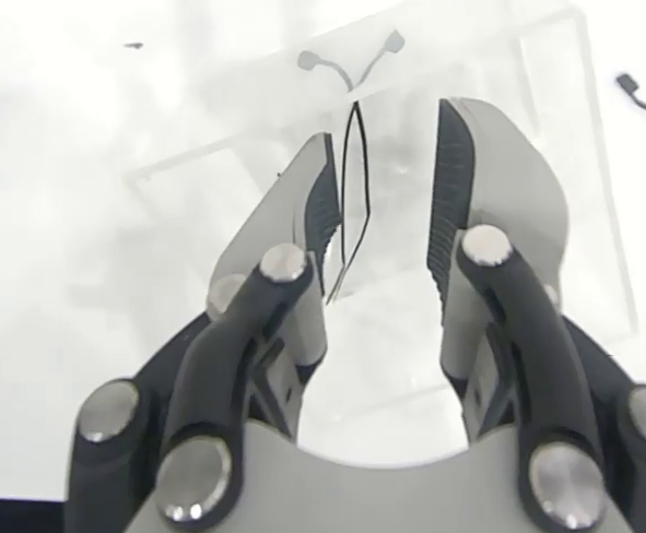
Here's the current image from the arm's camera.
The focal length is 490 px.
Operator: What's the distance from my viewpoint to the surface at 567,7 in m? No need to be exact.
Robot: roughly 0.11 m
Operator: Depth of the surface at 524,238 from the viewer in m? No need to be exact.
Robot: roughly 0.08 m
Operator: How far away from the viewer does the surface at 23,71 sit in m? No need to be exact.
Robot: roughly 0.13 m
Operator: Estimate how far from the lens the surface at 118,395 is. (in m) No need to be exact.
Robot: roughly 0.08 m
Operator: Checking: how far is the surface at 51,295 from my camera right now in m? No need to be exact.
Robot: roughly 0.19 m
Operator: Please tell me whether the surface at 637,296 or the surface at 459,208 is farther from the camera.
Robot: the surface at 637,296
